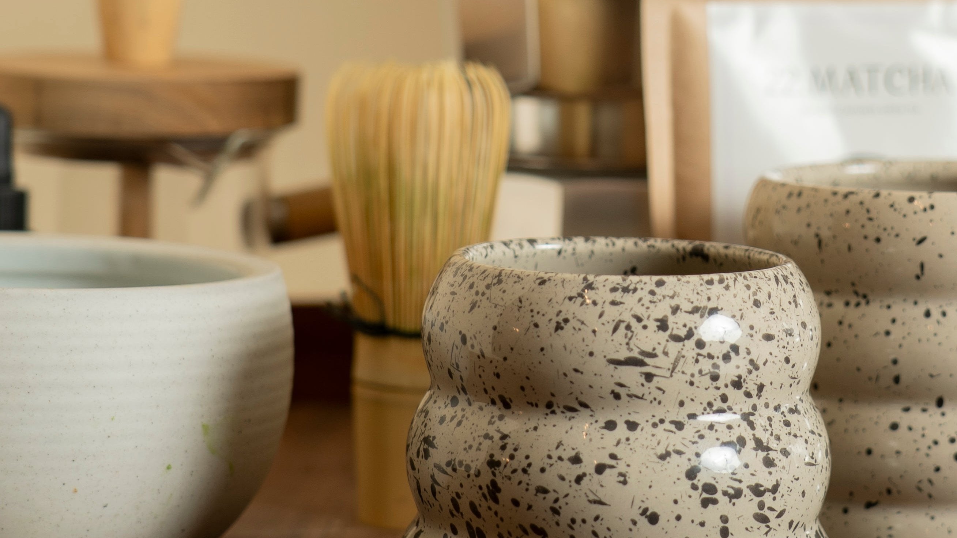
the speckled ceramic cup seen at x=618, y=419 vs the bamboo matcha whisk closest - the speckled ceramic cup
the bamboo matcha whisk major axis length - 11 centimeters
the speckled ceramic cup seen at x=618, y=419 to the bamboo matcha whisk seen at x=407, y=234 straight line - 13 centimeters
